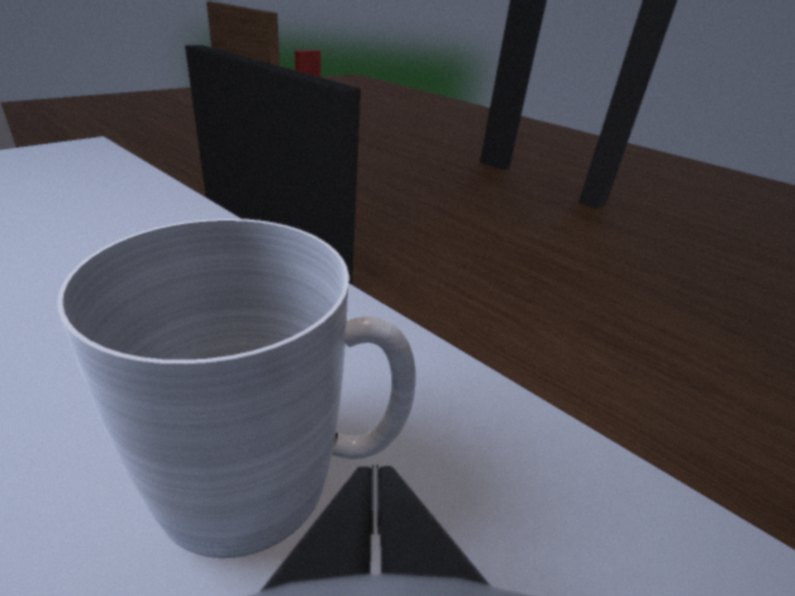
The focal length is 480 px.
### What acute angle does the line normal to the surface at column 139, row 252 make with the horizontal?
0 deg

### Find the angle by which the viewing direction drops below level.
33 deg

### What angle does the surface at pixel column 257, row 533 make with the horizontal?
82 deg

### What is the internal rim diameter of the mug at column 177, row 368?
8.8 cm

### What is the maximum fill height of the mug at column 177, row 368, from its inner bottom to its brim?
10.4 cm

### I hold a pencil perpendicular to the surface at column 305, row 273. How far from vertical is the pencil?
89 deg

